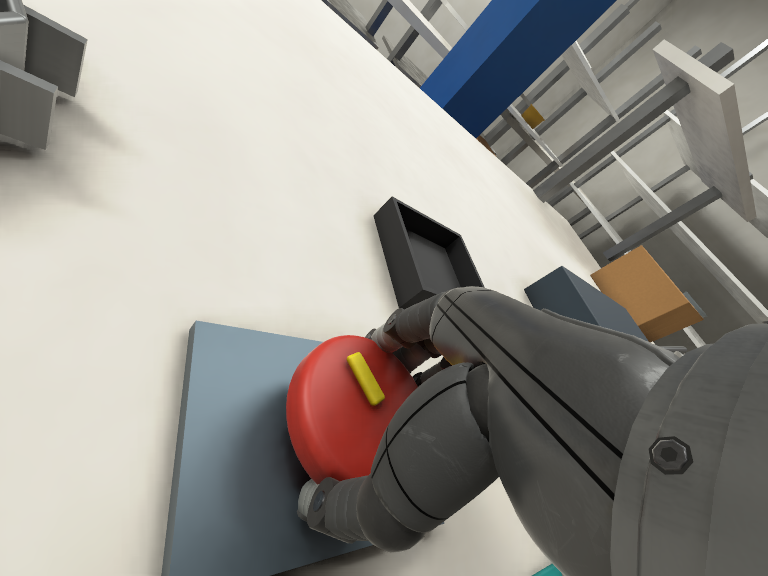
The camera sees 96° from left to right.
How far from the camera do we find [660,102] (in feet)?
3.154

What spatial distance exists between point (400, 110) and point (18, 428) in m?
0.618

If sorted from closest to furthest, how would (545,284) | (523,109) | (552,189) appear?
(545,284) < (552,189) < (523,109)

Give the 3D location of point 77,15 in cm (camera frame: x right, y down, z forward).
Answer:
(-18.3, -16.3, 20.8)

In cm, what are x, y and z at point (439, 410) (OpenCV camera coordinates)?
(1.2, 2.6, 7.4)

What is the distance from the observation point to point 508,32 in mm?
1346

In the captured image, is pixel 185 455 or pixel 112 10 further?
pixel 112 10

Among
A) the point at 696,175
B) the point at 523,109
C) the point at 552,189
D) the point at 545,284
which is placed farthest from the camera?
the point at 696,175

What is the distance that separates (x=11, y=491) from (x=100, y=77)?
206 millimetres

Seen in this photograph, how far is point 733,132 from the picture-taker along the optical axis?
3.079 ft

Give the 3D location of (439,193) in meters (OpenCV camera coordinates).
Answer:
(0.077, -0.131, 0.483)

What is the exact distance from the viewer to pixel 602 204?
13.920 feet

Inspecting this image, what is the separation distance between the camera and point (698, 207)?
141.8 centimetres

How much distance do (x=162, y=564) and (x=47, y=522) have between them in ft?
0.108

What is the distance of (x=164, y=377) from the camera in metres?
0.132

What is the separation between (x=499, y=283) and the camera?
1.446ft

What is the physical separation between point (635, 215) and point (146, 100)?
4843 millimetres

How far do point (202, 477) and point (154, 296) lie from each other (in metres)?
0.076

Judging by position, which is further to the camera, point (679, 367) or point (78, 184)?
point (78, 184)

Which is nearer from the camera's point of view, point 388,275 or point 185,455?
point 185,455

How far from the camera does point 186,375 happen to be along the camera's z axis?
0.134 meters

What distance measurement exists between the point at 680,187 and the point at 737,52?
1474mm

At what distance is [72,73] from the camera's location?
0.528 feet
